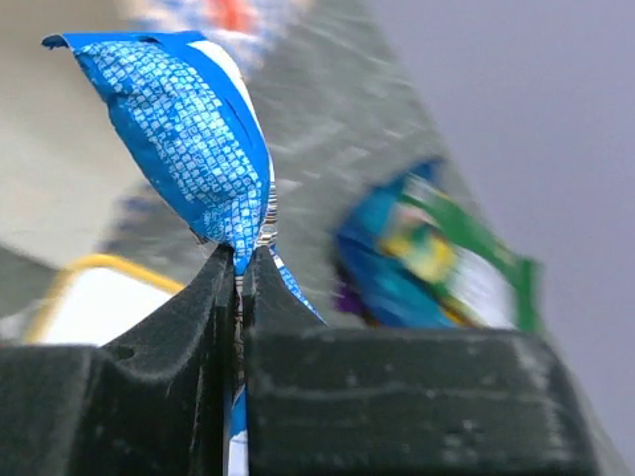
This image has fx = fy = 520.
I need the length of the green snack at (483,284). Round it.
17cm
